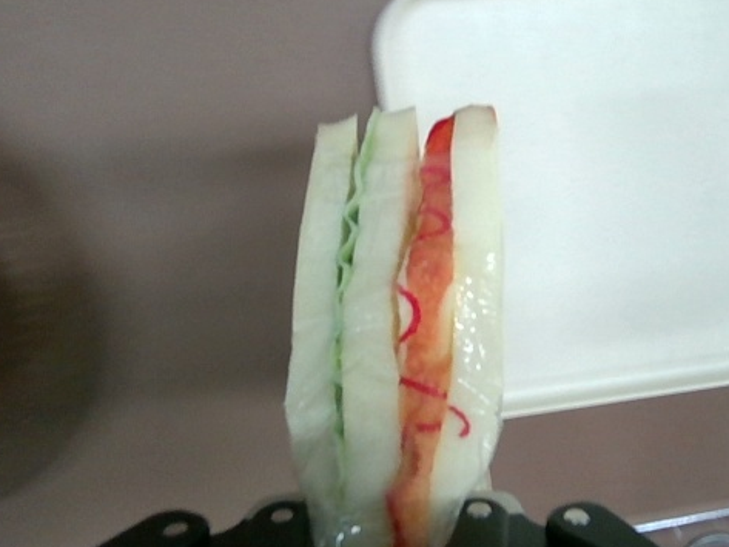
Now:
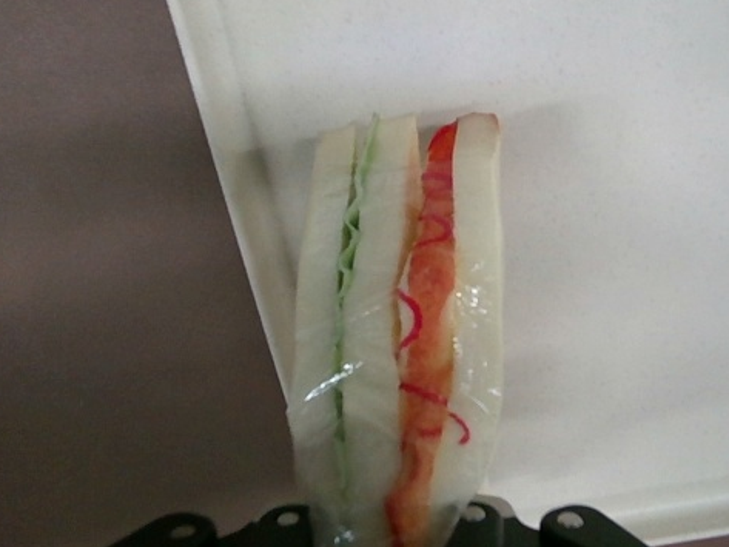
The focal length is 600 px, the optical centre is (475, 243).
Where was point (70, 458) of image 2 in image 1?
[259, 336]
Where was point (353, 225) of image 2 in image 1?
moved
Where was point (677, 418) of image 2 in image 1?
[638, 322]
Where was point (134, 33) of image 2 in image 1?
[345, 76]
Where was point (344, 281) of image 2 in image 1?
moved
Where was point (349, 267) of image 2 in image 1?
moved
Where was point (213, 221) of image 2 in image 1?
hidden
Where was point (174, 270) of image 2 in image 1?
hidden
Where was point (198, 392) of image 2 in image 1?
hidden
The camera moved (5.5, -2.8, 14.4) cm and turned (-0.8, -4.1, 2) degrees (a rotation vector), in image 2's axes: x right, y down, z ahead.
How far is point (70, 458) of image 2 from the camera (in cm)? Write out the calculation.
Match in image 1: (259, 336)
Lens distortion: small
Without the rotation = (259, 336) rotated by (0.8, 4.1, -2) degrees = (310, 332)
Parallax in x = 310 - 70 = 240 px
Pixels from centre = 310 - 475 = -165 px
Depth = (focal length · move right - pixels from centre · move ahead) / parallax = (600 · 5.5 - (-165) · 14.4) / 240 = (3300 - (-2376)) / 240 = 5676 / 240 = 23.6 cm
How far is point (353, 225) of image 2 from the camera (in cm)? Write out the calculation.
Match in image 1: it moved, so can't triangulate
Estimated depth ≈ 14.2 cm
